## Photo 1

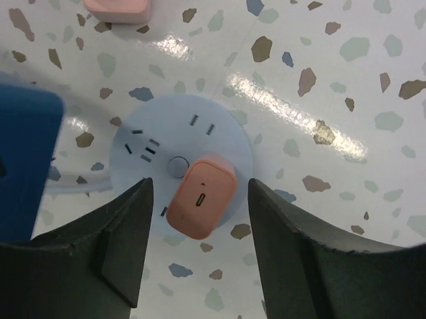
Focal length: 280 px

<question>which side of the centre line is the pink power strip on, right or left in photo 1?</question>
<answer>Left</answer>
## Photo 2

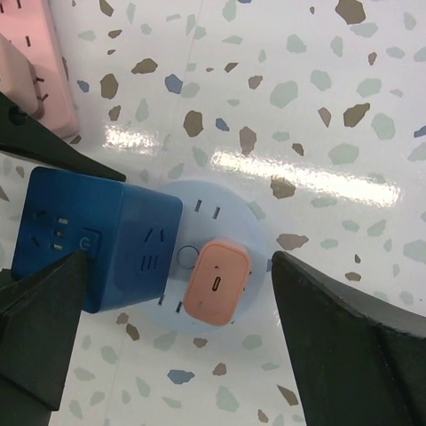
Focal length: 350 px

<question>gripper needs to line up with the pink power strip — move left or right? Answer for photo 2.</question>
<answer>Left</answer>
